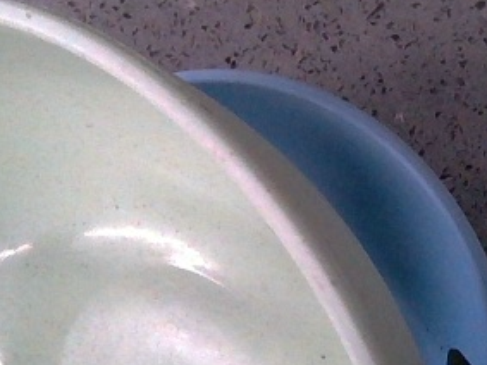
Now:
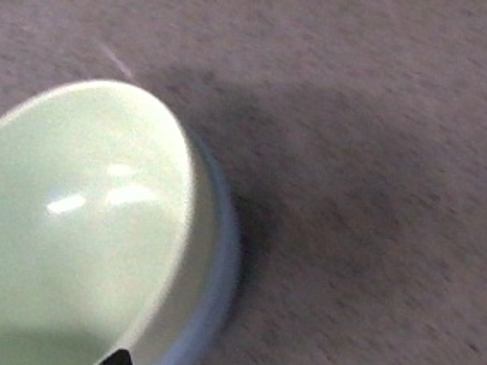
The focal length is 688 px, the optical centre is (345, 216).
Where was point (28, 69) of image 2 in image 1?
out of view
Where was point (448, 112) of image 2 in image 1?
out of view
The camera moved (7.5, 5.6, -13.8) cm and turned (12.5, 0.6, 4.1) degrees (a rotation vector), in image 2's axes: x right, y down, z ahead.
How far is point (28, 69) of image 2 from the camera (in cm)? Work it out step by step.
Same point in image 1: out of view, so can't triangulate
Estimated depth ≈ 38.5 cm
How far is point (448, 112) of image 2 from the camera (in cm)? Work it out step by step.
Same point in image 1: out of view, so can't triangulate
Estimated depth ≈ 30.5 cm
